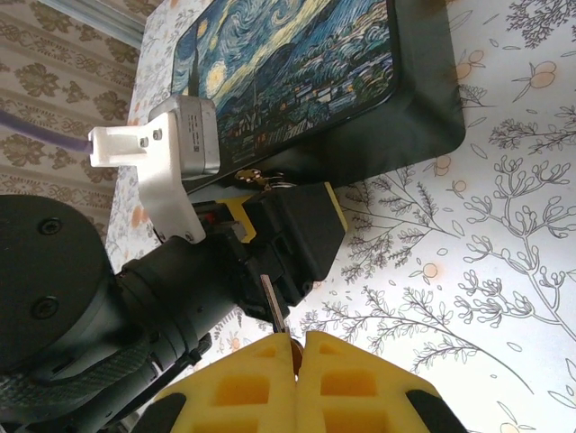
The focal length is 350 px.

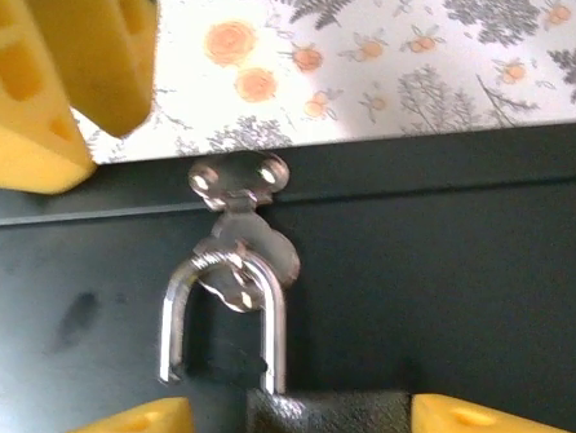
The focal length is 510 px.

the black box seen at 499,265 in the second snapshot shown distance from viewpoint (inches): 4.3
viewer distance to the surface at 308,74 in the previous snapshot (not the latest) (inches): 8.0
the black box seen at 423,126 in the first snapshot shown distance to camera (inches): 7.5
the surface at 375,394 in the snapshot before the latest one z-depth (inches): 2.6
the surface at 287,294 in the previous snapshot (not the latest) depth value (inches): 7.7
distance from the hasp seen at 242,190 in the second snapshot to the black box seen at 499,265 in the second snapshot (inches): 2.4
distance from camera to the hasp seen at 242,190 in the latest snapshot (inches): 4.7
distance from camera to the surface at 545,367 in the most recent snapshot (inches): 4.1
